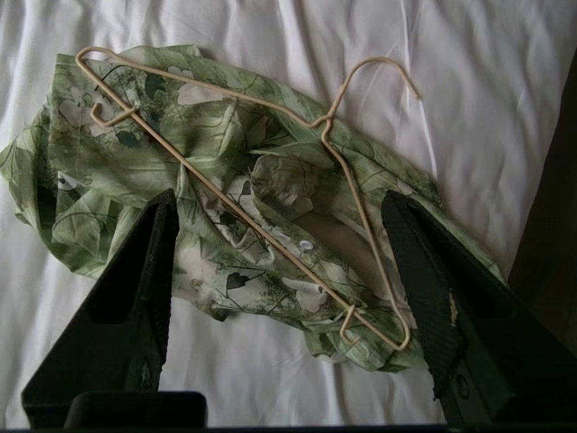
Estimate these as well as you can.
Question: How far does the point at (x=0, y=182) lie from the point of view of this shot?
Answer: approximately 34.7cm

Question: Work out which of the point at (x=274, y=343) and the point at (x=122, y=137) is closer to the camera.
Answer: the point at (x=122, y=137)

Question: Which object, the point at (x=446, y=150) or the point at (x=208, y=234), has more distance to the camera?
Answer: the point at (x=446, y=150)

